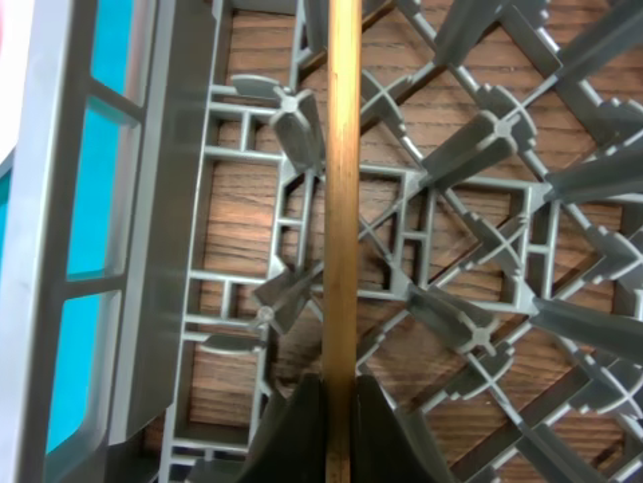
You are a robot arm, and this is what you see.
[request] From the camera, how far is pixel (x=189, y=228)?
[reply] around 182 millimeters
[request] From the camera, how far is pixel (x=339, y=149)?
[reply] around 92 millimeters
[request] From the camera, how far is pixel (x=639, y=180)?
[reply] around 123 millimeters
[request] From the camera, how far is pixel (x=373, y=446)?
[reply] around 64 millimeters
